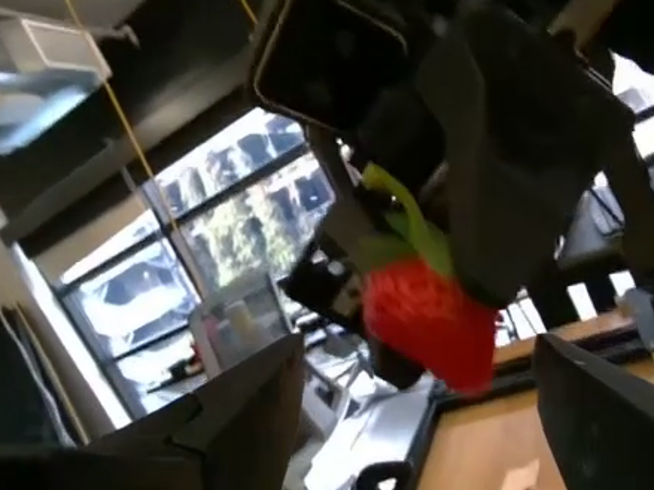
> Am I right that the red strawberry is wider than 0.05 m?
no
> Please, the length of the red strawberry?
0.037 m
